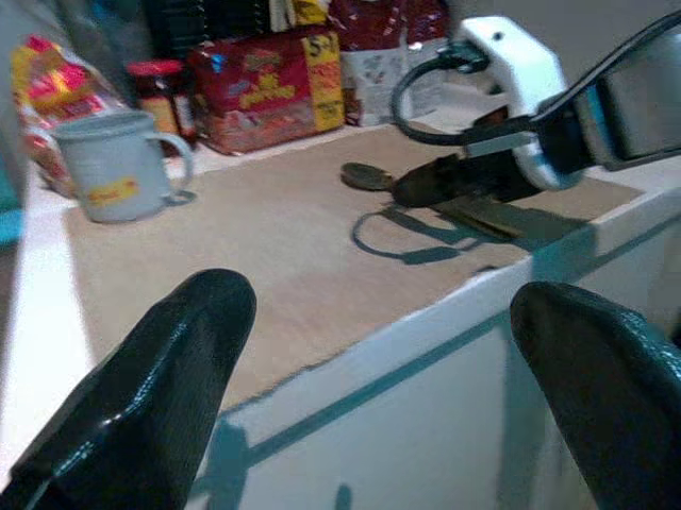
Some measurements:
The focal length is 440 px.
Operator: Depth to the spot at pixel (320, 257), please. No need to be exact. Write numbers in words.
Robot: Thirty centimetres
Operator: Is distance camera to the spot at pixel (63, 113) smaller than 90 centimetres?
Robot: Yes
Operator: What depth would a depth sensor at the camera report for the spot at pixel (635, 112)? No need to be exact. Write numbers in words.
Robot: Twenty centimetres
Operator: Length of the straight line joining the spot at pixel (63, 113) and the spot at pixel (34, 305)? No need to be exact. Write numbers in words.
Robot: Twenty-two centimetres
